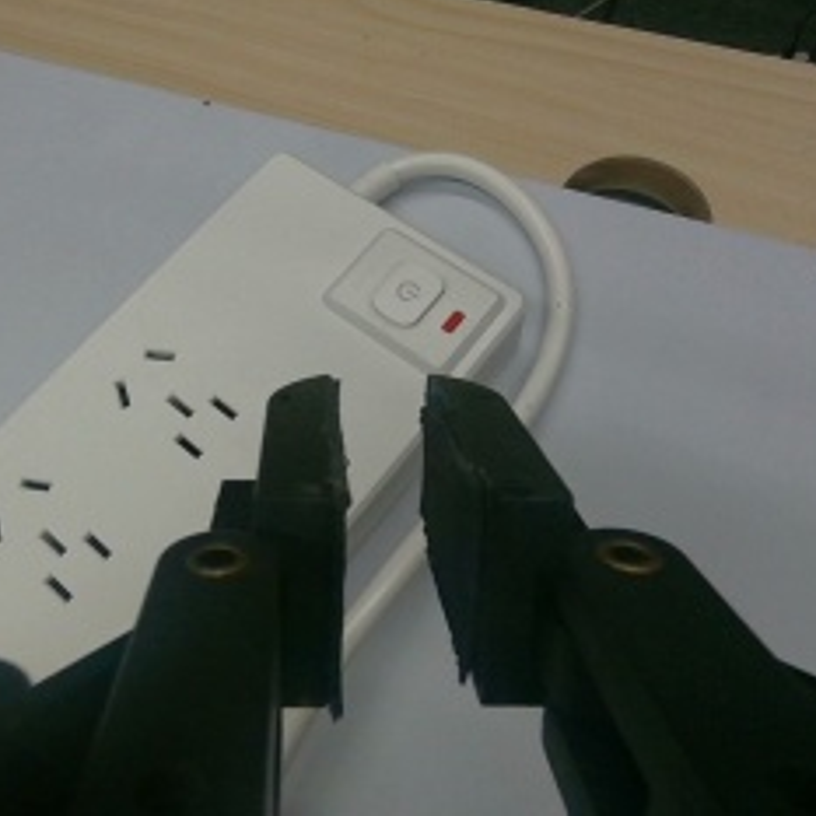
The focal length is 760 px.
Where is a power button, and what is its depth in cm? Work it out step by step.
Position in the image: (411, 288)
Endpoints: (385, 318), (426, 270)
Apparent span = √((426 − 385)² + (318 − 270)²) = 63 px
Actual span ≈ 1.6 cm
Depth = focal length × actual span ÷ apparent span = 760 × 1.6 ÷ 63 = 19.3 cm
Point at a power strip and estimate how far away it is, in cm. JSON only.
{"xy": [306, 288], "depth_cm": 19.8}
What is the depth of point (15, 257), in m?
0.24
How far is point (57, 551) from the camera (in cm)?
17.7
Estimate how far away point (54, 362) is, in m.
0.23
